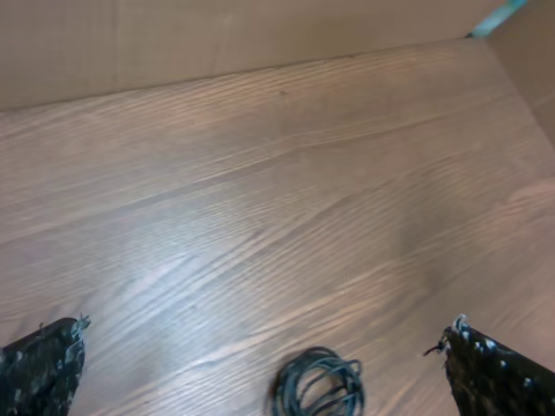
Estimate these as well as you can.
**Could you estimate how far the spot at [156, 108] is from the camera? (in meters) Digits only.**
0.540

**What's the as-the-crow-flies distance from the spot at [352, 377] to the spot at [271, 101]? (in meters) Digits only.**
0.431

**depth from camera for the spot at [352, 377]
(in meters) Digits only.**
0.477

**Find which of the spot at [472, 320] and the spot at [51, 166] lies farther from the camera.**
spot at [472, 320]

**I'm checking: the spot at [271, 101] further than 0.3m from the camera?**
Yes

**the camera and the spot at [162, 353] less than 1m apart?**
Yes

